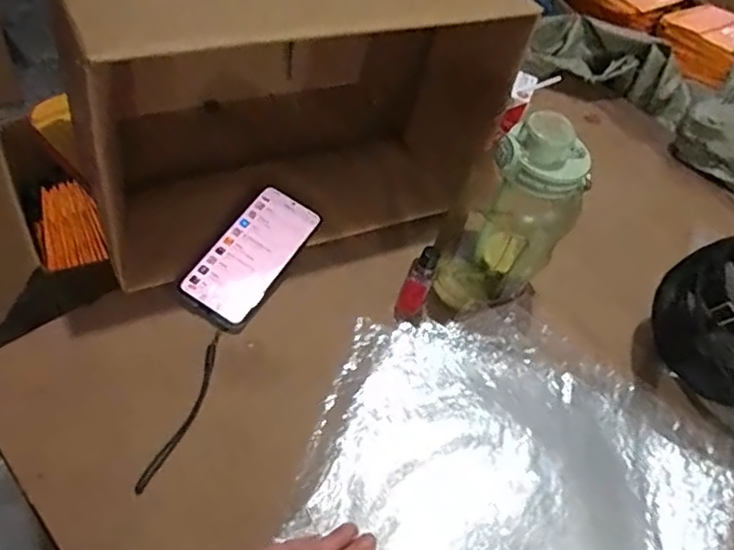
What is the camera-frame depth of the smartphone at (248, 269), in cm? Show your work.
Opposite edges: (297, 201), (202, 316)
Real span parallel to the image plane ≈ 15.5 cm
Apparent span = √((297 - 202)² + (316 - 201)²) = 149 px
Focal length ≈ 590 px
Distance from the camera = focal length × real span / apparent span = 590 × 15.5 / 149 = 61.4 cm
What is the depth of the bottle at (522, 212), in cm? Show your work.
Opposite edges: (561, 114), (461, 315)
Real span parallel to the image plane ≈ 21.6 cm
Apparent span = √((561 - 461)² + (315 - 114)²) = 225 px
Distance from the camera = focal length × real span / apparent span = 590 × 21.6 / 225 = 56.6 cm
